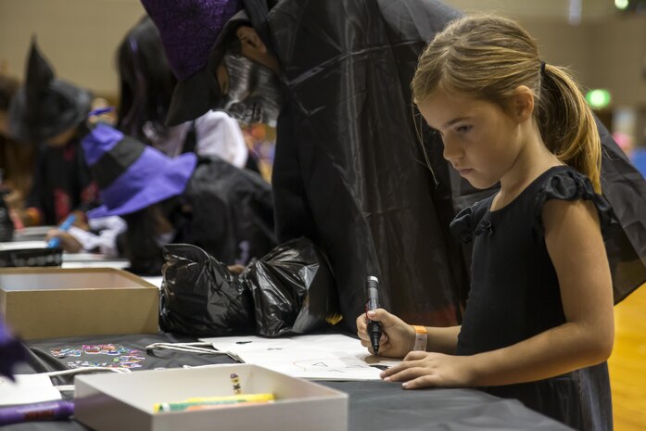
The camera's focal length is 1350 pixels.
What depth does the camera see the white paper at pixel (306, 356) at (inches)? 91.0 inches
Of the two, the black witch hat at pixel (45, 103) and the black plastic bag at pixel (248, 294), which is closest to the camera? The black plastic bag
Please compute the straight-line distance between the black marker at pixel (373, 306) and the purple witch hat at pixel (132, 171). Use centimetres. 135.9 centimetres
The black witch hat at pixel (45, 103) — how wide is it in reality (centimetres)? 35.0 centimetres
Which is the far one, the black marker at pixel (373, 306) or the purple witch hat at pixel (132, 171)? The purple witch hat
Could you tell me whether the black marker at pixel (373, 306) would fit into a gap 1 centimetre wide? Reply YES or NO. NO
